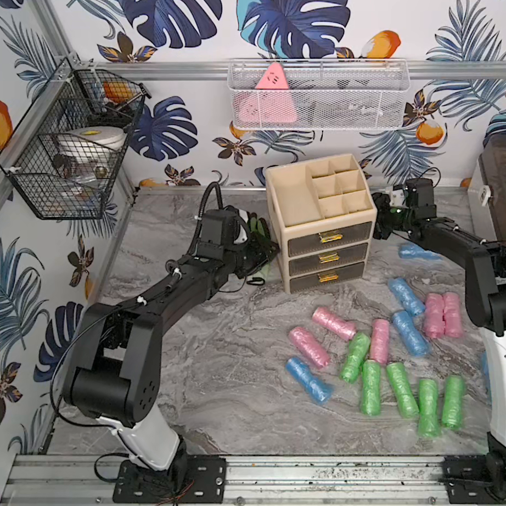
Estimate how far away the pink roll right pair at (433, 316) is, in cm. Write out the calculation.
Edge pixels: (433, 292), (433, 339)
Physical size ≈ 11.1 cm
Apparent size = 339 − 292 = 47 px
Focal length ≈ 410 px
Distance from the camera = focal length × physical size / apparent size = 410 × 11.1 / 47 = 96.8 cm
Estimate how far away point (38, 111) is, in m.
0.826
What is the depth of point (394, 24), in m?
0.893
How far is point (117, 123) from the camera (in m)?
0.926
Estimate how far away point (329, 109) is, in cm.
98.0
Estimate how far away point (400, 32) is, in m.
0.909
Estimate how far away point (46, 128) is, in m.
0.812
